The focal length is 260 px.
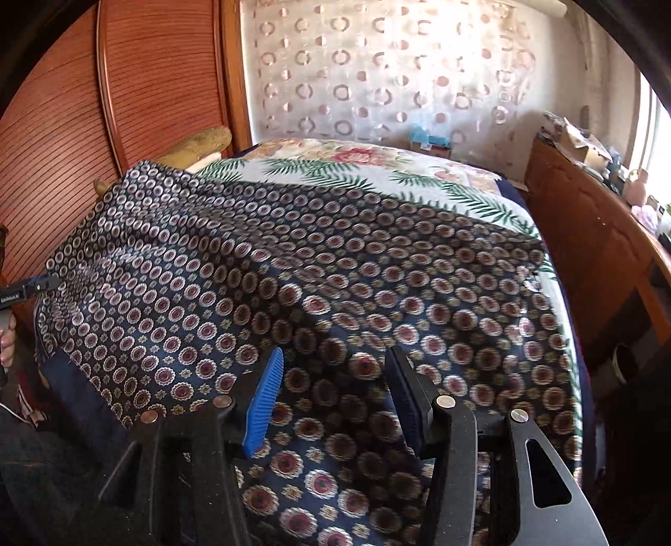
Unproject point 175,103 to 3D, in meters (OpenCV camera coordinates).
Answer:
(-0.671, -0.760, 0.720)

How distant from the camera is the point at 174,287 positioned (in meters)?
0.194

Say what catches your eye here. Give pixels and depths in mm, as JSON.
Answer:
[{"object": "navy patterned cloth", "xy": [293, 273], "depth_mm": 180}]

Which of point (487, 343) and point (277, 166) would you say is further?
point (277, 166)

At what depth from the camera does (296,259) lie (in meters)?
0.206

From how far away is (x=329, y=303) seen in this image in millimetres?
163

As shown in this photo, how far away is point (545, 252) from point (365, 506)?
0.270 m

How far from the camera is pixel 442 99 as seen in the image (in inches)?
53.03

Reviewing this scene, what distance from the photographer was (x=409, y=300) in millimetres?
174

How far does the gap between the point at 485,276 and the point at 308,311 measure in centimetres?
14.3

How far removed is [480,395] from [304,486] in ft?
0.350

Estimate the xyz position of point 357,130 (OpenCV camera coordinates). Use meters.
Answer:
(0.155, -1.173, 1.715)

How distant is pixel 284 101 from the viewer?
65.77 inches

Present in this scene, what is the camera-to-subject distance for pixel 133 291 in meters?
0.189

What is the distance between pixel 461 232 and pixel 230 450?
9.39 inches

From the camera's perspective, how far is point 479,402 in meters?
0.121

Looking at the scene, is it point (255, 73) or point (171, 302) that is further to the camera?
point (255, 73)

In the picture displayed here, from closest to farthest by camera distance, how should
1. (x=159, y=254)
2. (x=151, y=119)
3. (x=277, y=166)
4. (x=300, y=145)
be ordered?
1. (x=159, y=254)
2. (x=277, y=166)
3. (x=151, y=119)
4. (x=300, y=145)
